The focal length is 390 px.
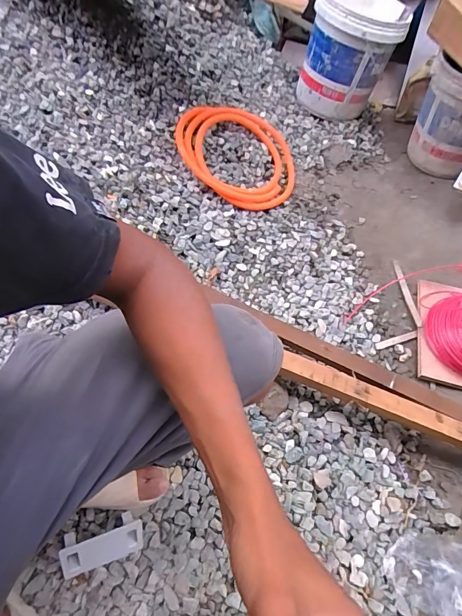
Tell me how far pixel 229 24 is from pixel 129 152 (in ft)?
2.512

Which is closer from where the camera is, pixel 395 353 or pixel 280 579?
pixel 280 579

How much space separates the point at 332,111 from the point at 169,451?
1.375m

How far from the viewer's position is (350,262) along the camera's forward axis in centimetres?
115.4

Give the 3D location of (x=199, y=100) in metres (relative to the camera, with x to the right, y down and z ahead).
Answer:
(-0.103, -0.682, 1.344)

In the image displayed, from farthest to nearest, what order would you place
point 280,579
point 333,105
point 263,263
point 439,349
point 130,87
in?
1. point 333,105
2. point 130,87
3. point 263,263
4. point 439,349
5. point 280,579

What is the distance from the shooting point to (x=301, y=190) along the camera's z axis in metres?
1.294

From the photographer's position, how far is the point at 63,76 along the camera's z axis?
3.719 ft

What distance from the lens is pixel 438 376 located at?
0.927 m

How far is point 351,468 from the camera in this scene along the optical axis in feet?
2.567

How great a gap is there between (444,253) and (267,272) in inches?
24.77

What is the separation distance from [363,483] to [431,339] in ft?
1.303

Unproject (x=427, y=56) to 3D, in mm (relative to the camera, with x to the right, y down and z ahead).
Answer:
(615, -781, 1275)

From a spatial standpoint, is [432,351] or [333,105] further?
[333,105]

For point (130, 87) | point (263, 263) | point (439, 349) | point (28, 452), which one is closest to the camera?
point (28, 452)

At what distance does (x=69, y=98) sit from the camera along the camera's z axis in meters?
1.108

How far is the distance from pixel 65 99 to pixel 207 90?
49.6 centimetres

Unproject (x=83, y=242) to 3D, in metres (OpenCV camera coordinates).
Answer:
(-0.103, -0.045, 0.279)

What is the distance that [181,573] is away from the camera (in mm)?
612

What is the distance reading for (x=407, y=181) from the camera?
1.353 metres

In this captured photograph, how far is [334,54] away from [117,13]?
0.669 m

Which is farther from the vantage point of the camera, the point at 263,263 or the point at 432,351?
the point at 263,263

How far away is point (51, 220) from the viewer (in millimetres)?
258
